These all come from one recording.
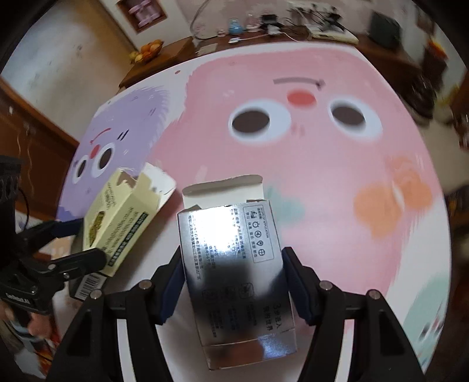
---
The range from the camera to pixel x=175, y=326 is fourteen centimetres.
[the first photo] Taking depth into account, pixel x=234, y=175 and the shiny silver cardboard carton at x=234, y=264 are nine centimetres apart.
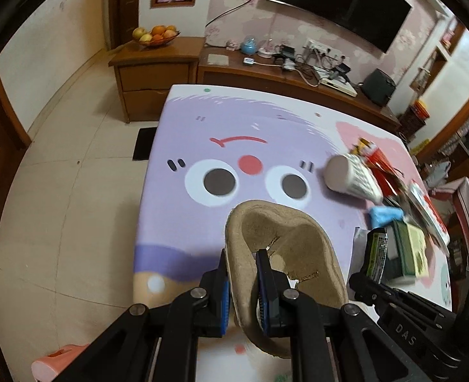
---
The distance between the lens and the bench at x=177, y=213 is twenty-one centimetres.
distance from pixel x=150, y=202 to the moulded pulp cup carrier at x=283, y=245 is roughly fifteen centimetres
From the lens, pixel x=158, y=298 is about sixteen centimetres away.
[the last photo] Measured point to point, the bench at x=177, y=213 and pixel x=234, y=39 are one hundred forty-five centimetres apart.
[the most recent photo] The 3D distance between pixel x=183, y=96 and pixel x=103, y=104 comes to one hundred thirty-nine centimetres.
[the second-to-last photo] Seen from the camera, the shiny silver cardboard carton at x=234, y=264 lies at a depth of ten centimetres.
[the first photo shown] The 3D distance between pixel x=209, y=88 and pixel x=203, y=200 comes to twenty centimetres.
